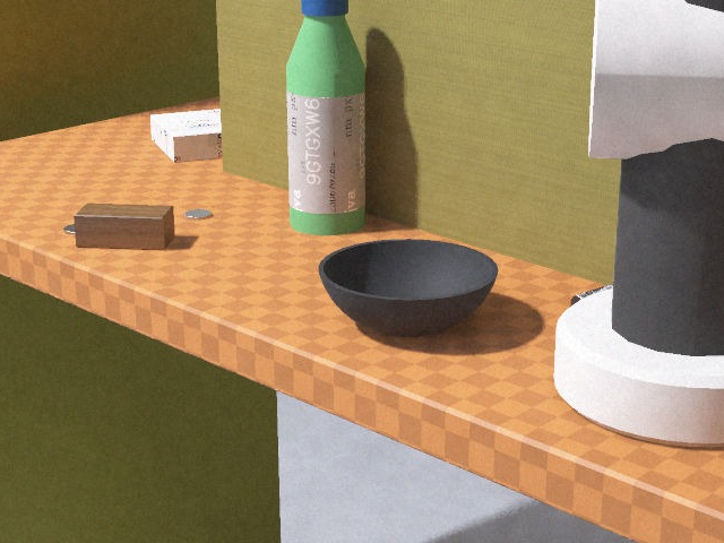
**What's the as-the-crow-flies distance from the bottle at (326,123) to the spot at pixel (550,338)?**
9.0 in

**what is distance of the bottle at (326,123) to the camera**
33.8 in

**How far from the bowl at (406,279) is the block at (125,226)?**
7.8 in

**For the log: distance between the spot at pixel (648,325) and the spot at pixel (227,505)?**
39.6 in

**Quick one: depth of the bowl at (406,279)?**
30.4 in

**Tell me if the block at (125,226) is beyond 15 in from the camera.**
yes

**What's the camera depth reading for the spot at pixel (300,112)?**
33.9 in

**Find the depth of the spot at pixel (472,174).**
33.5 in

